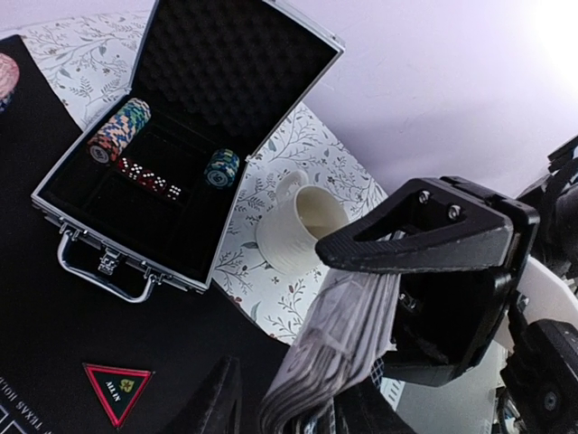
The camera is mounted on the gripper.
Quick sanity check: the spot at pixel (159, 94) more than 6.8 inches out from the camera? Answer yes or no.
Yes

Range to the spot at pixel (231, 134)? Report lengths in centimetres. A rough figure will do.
41 centimetres

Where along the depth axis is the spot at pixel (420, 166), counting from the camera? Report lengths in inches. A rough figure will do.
27 inches

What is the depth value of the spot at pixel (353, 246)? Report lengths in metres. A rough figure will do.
0.11 metres

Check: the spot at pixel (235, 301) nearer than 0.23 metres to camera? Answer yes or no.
No

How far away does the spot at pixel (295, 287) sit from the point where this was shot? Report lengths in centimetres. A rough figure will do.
40 centimetres

